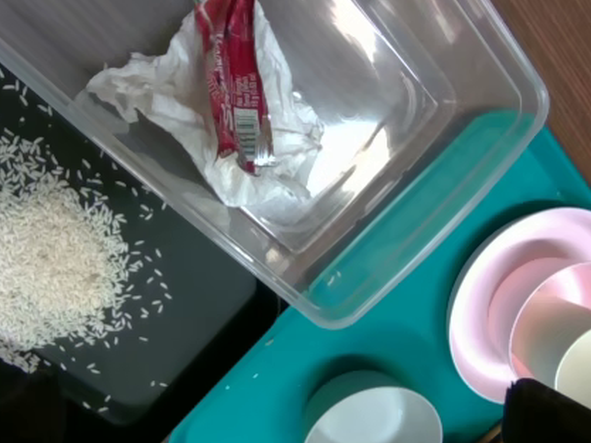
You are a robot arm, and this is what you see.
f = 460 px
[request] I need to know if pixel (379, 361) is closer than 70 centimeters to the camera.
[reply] Yes.
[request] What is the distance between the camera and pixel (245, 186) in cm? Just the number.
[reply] 29.7
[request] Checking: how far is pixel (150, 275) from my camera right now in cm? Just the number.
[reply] 33.5
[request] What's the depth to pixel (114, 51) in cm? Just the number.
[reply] 29.3
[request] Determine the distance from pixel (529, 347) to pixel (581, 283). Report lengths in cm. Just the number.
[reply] 9.4
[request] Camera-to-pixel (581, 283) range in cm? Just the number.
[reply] 39.9
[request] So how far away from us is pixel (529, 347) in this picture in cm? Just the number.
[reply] 35.1
